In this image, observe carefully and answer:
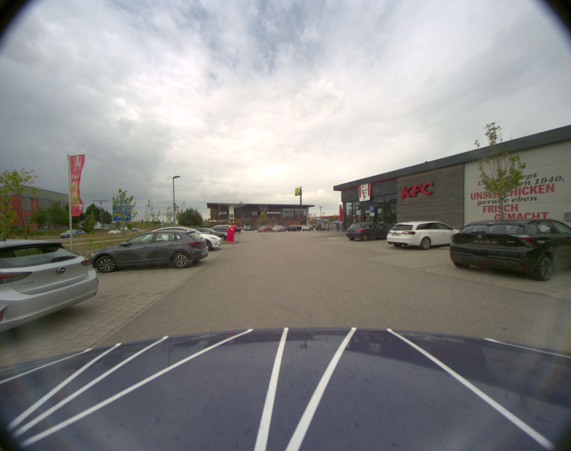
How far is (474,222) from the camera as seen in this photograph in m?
13.7

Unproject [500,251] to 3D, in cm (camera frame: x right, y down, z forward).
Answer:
(531, 60, 497)

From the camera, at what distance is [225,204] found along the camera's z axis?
228 ft

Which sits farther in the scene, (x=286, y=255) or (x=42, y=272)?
(x=286, y=255)

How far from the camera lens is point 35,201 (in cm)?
5157

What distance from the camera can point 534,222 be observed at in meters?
11.2

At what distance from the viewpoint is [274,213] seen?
77.6 m

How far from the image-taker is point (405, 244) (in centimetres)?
1016

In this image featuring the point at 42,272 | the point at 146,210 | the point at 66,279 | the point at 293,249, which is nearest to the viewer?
the point at 42,272

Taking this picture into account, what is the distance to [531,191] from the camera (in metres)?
11.3

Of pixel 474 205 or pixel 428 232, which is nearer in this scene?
pixel 428 232

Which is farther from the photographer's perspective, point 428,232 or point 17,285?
point 428,232

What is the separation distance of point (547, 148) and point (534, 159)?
2.10 feet

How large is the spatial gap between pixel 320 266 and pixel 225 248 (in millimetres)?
8918

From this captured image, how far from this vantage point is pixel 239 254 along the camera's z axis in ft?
38.0

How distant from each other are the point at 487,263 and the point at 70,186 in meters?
21.4

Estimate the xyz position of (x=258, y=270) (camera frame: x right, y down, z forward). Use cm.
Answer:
(-101, 158, 735)

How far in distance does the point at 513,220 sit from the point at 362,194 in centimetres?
1292

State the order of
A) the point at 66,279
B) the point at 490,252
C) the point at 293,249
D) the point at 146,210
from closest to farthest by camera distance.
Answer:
1. the point at 66,279
2. the point at 490,252
3. the point at 293,249
4. the point at 146,210

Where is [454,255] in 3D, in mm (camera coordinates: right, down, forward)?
(5041, 849, 6038)

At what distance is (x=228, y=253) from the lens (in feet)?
39.9

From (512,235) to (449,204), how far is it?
1172cm

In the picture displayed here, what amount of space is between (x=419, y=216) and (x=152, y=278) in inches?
757
